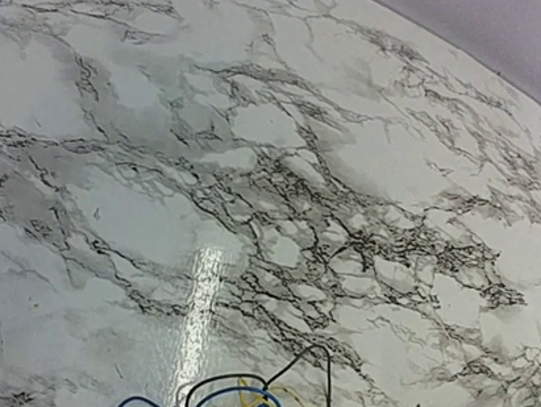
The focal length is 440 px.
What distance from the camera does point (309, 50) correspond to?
0.387 metres

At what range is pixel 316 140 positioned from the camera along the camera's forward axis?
1.123ft

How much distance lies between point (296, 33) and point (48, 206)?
0.877 feet

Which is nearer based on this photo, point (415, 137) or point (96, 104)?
point (96, 104)

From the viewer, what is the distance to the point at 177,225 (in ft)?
0.881

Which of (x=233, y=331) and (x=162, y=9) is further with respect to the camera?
(x=162, y=9)

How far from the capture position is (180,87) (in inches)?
12.34

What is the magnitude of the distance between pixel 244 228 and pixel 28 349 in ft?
0.498

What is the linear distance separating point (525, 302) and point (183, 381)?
32.3cm

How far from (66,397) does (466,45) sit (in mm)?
578

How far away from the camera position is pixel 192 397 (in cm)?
22.9

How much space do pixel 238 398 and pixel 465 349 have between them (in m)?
0.190

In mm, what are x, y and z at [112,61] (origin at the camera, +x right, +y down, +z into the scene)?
(-115, -104, 299)

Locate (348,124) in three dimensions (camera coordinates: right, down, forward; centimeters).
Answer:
(6.5, -6.6, 36.5)

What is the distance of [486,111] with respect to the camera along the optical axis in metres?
0.474

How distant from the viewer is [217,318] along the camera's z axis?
10.02 inches

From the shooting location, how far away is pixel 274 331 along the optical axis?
26.5cm

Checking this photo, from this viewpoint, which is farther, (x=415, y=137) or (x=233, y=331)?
(x=415, y=137)

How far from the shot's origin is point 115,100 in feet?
0.943

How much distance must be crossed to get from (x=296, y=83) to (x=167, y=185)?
14.9 centimetres

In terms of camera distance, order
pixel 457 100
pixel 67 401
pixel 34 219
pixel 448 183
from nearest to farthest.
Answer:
pixel 67 401, pixel 34 219, pixel 448 183, pixel 457 100

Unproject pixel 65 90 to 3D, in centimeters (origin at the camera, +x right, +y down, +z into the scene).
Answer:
(-14.0, -7.8, 27.5)

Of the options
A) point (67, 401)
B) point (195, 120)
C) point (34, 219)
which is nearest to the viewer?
point (67, 401)
